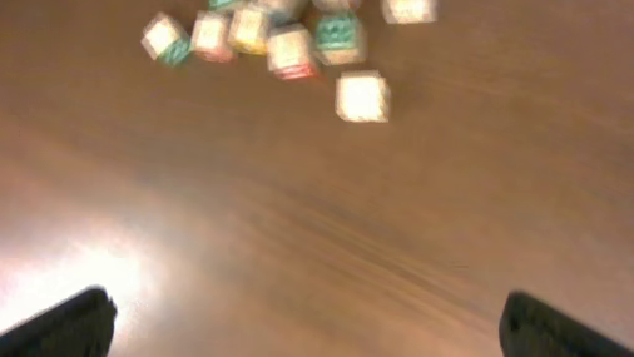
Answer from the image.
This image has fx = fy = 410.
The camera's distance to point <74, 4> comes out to 0.48 m.
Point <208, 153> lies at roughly 0.40 m from the camera.
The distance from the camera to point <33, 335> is 0.07 m.
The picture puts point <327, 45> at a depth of 0.34 m.
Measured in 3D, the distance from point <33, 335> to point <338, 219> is 0.29 m.
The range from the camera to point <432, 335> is 0.32 m.
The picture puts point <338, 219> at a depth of 0.35 m.
